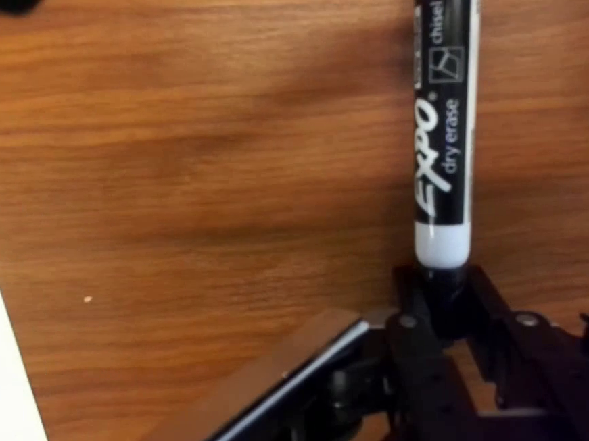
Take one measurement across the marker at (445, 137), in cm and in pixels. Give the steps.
True size ≈ 1.6 cm
Opposite edges: (414, 137), (474, 138)
Size in the image = sqrt((474 - 414)^2 + (138 - 137)^2) = 60 px
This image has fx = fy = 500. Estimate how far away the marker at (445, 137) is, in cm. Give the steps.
Distance from the camera = focal length * true size / size in the image = 500 * 1.6 / 60 = 13.3 cm
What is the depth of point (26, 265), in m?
0.172
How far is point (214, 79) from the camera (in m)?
0.151
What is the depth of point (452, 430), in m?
0.083
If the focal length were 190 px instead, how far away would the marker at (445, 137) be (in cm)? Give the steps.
Distance from the camera = focal length * true size / size in the image = 190 * 1.6 / 60 = 5.1 cm
